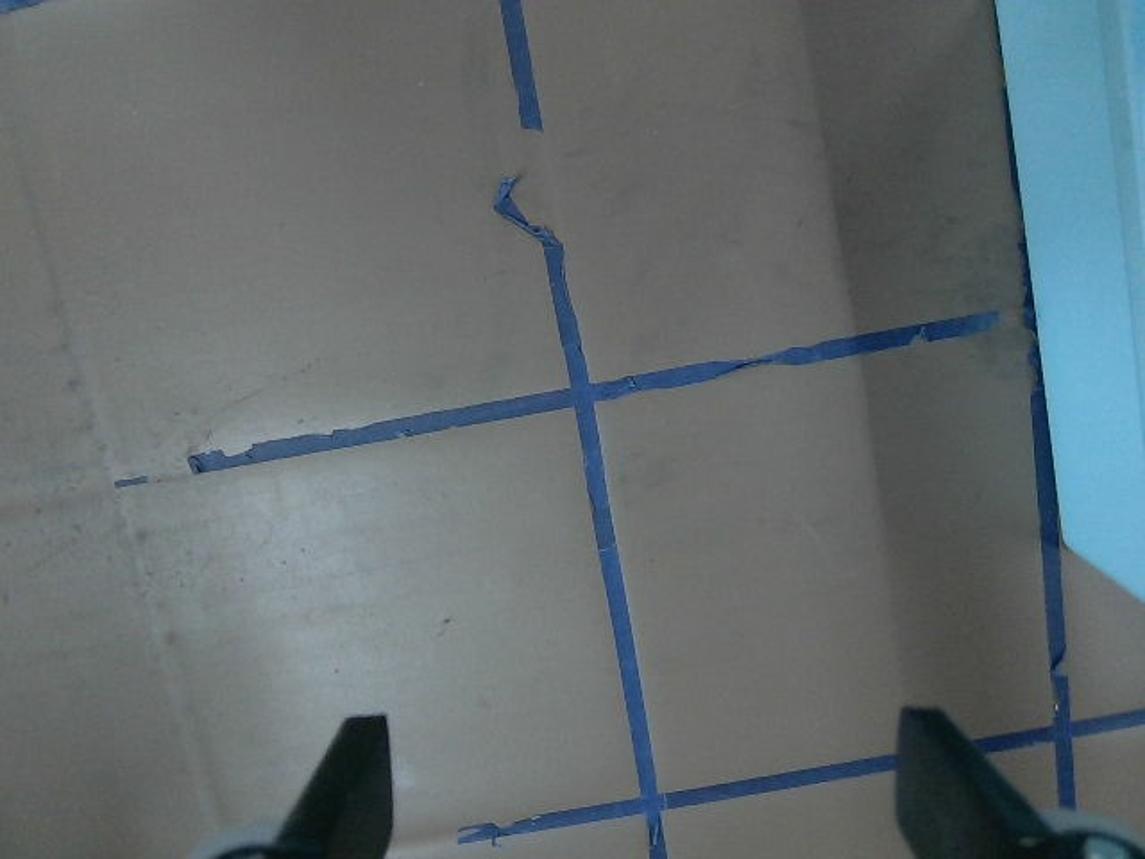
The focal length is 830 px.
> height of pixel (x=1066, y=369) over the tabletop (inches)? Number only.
1.1
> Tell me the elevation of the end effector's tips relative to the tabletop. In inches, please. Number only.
11.2
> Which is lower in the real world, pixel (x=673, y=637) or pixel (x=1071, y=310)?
pixel (x=673, y=637)
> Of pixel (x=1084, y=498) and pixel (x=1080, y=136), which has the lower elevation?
pixel (x=1084, y=498)
